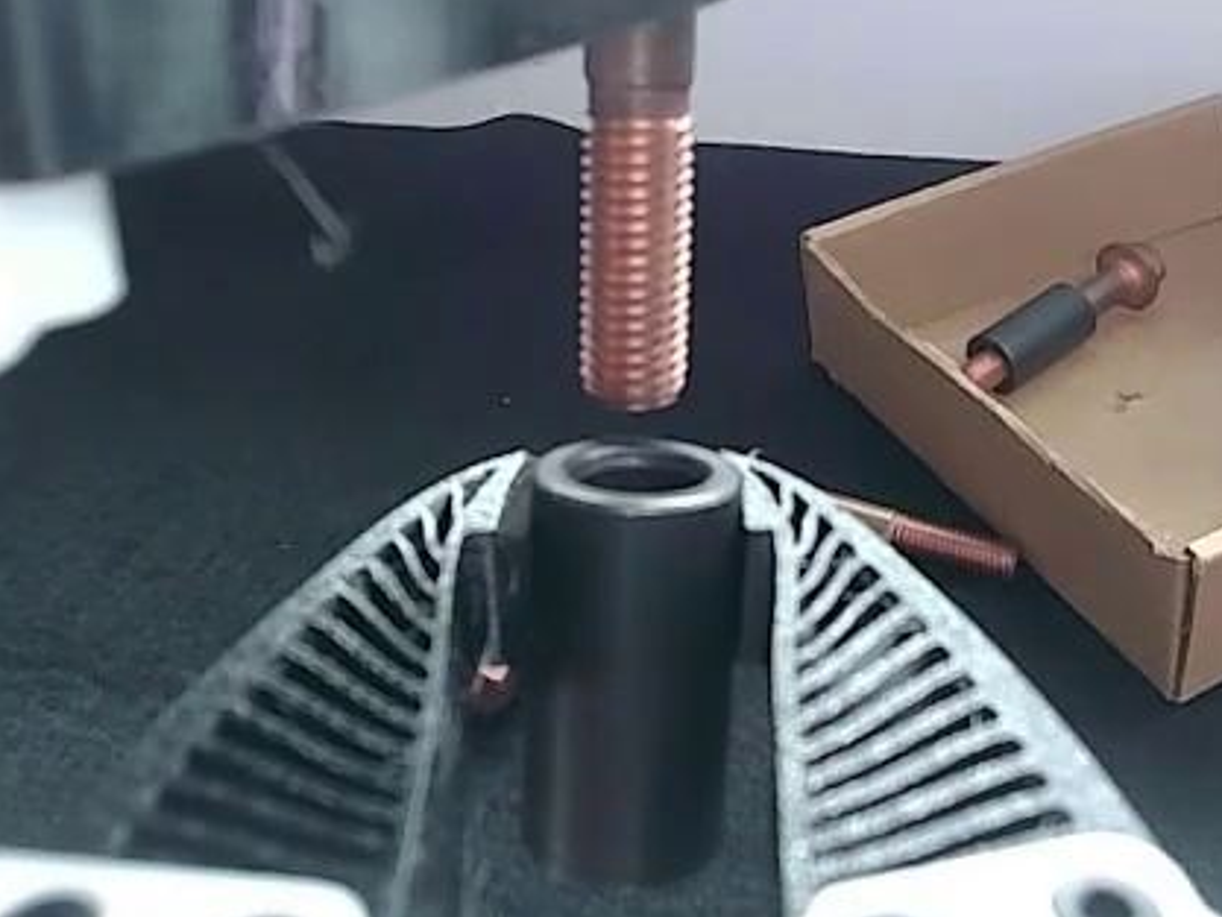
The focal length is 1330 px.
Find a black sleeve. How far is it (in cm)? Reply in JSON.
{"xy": [631, 663], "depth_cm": 11.9}
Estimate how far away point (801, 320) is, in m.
0.401
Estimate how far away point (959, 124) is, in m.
0.476
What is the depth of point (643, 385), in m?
0.110
